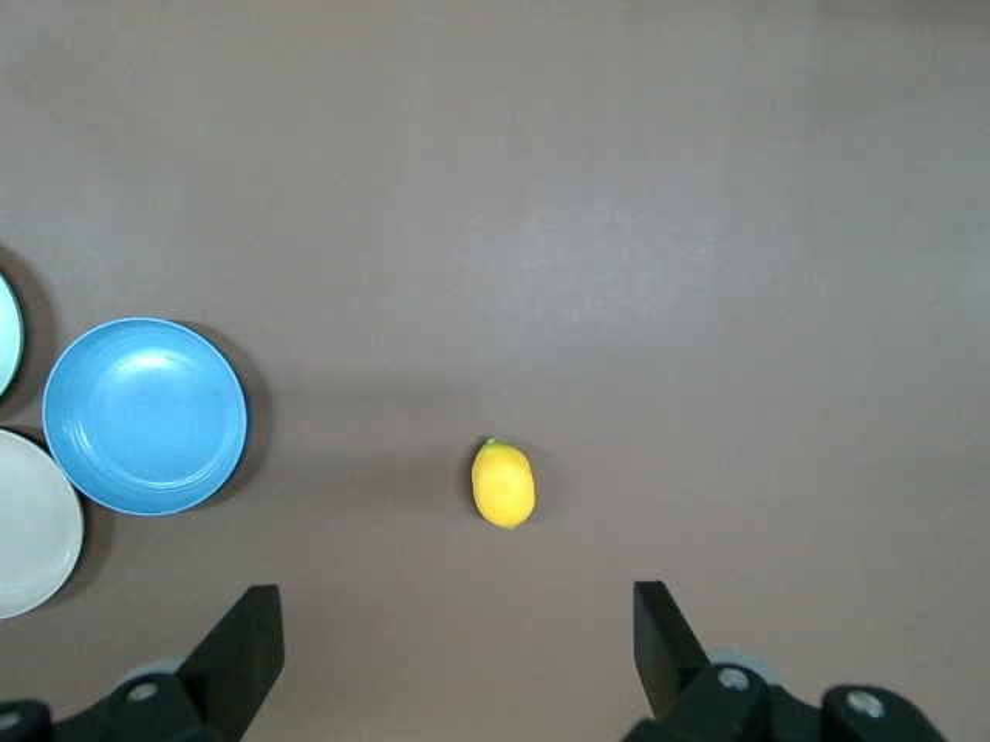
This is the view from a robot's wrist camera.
Before the grasp: does the blue plate seen at 143,408 fit within a 8.9 cm grip aperture?
=> no
Before the grasp: does the lemon fit within a 3 cm grip aperture?
=> no
Estimate the distance from the camera to the lemon.
=> approx. 56.8 cm
How far does the camera sit from the blue plate seen at 143,408?
=> approx. 60.2 cm
